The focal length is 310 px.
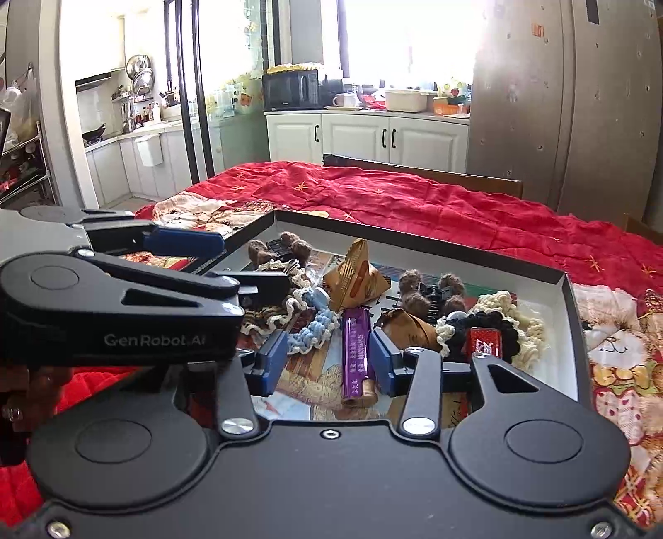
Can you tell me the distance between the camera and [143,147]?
7.829 ft

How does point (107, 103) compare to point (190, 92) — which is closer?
point (190, 92)

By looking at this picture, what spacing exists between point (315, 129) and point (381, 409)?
1908mm

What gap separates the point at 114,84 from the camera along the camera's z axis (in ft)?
8.898

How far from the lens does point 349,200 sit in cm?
46.6

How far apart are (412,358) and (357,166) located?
0.641 metres

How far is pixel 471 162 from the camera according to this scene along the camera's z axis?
3.832ft

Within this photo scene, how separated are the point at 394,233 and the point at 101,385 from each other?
298 millimetres

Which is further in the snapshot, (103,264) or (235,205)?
(235,205)

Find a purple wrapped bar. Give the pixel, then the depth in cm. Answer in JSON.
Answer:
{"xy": [356, 353], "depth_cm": 19.7}

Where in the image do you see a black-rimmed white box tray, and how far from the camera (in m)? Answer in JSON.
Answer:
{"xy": [414, 243], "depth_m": 0.286}

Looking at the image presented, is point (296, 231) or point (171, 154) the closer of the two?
point (296, 231)

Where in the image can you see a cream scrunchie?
[522,324]

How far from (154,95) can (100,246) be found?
4054 mm

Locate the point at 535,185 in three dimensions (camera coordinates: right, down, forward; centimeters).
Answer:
(86.0, -31.2, 105.5)

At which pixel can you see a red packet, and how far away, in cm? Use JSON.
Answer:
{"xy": [483, 342], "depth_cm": 17.2}

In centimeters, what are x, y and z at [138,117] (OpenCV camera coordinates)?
(-228.6, -171.9, 290.2)

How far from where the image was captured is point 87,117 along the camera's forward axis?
259.6 centimetres

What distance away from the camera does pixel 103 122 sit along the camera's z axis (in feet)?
9.221

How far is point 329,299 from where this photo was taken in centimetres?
23.3

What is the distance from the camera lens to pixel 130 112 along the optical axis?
9.374 ft

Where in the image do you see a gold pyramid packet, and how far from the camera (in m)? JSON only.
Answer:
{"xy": [356, 278], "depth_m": 0.230}
